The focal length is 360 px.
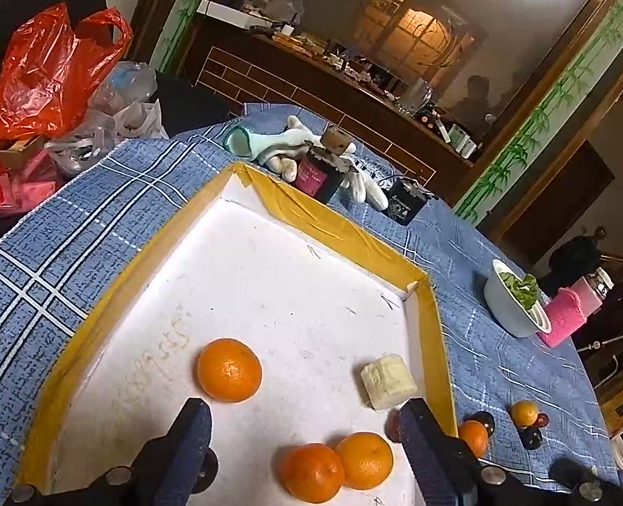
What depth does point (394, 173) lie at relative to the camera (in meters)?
0.707

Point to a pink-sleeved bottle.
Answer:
(567, 311)

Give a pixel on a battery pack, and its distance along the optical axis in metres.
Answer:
(324, 165), 0.408 metres

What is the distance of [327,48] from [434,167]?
0.614 m

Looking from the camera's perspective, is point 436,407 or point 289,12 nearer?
point 436,407

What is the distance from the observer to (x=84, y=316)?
16.9 cm

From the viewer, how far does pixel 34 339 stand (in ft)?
0.451

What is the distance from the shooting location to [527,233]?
4.291 m

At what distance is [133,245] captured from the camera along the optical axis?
22.7cm

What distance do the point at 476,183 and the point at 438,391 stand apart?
52.81 inches

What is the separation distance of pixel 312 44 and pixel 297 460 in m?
1.345

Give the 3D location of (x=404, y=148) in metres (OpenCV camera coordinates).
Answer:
(0.331, -0.384, 1.215)

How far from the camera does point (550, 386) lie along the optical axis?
436 mm

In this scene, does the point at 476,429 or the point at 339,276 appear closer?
the point at 476,429

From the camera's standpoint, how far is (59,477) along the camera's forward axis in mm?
102

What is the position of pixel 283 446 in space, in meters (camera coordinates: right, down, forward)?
(-0.016, 0.109, 0.179)

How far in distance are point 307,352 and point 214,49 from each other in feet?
4.217

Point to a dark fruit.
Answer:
(207, 471)

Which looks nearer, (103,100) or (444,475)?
(444,475)

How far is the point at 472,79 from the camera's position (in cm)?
118.1
